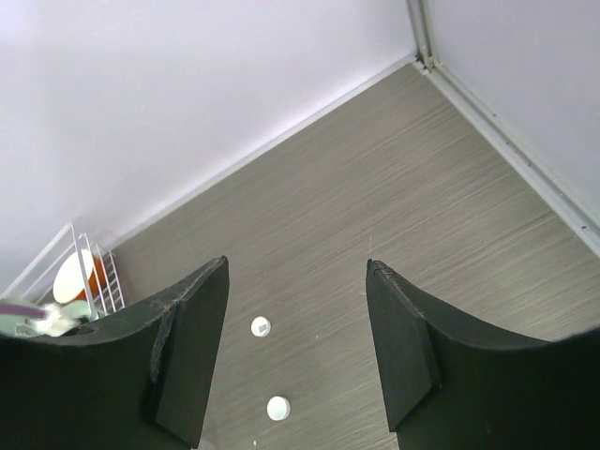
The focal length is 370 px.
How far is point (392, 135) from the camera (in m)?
0.663
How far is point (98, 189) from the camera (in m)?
0.774
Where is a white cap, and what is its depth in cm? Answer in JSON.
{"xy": [277, 407], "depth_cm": 53.3}
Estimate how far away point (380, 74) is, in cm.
74.7
